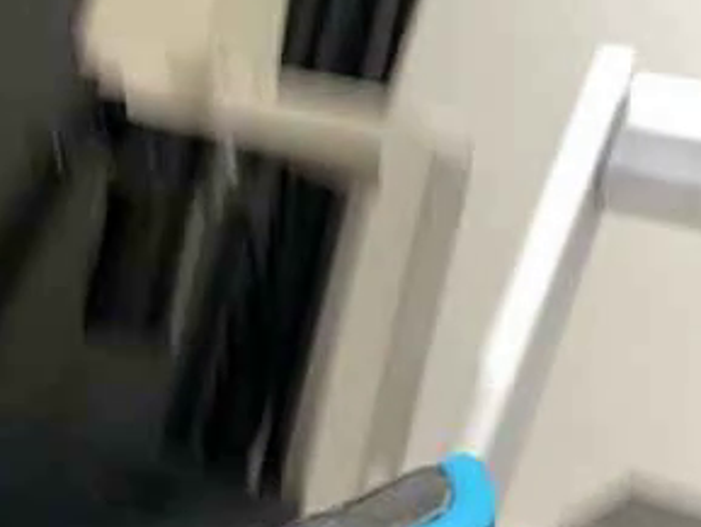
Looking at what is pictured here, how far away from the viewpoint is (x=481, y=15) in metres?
1.301

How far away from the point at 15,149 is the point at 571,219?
70.1 centimetres

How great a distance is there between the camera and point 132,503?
521mm

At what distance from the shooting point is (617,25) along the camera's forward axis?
1219mm

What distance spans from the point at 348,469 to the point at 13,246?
2.368ft

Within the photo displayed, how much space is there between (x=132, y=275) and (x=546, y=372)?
7.68 inches

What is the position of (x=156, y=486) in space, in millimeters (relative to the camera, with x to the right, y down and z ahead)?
(-96, 111, 552)

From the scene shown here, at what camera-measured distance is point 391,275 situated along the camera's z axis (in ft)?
1.416

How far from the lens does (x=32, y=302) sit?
1116 millimetres

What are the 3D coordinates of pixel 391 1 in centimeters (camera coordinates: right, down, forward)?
(5.0, -30.6, 131.2)

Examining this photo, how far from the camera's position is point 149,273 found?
1.665 ft

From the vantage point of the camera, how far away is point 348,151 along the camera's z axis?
45.3 cm

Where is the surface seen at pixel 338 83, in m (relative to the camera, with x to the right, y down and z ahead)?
(-0.013, -0.208, 1.301)

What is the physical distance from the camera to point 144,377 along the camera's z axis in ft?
4.169

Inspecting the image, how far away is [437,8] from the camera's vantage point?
52.39 inches

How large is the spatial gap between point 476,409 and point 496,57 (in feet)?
2.871

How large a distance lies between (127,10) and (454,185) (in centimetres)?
19.0
